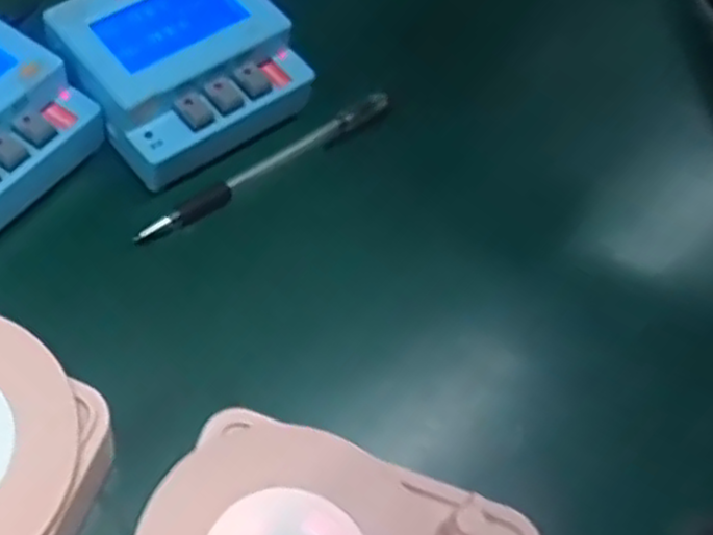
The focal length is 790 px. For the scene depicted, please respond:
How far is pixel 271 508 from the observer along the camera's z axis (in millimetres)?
272

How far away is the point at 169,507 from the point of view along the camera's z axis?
0.264 m

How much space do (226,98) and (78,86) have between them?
7.3 centimetres

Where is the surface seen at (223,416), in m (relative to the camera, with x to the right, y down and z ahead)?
(-0.049, 0.054, 0.286)

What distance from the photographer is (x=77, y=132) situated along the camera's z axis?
1.194ft

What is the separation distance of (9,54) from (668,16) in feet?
1.236

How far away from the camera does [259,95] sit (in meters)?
0.385

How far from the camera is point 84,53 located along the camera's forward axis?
35.6 cm

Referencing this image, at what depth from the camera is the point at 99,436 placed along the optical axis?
274 millimetres

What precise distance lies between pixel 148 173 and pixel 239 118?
0.052 meters

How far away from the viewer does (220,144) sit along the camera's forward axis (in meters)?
0.384

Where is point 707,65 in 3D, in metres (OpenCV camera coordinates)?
(0.194, -0.116, 0.489)

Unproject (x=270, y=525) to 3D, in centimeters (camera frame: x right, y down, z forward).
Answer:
(-3.0, 8.7, 27.0)

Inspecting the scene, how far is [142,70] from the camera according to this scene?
362 millimetres

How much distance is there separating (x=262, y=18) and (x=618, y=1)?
0.826 feet

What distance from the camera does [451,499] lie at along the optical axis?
0.295 metres
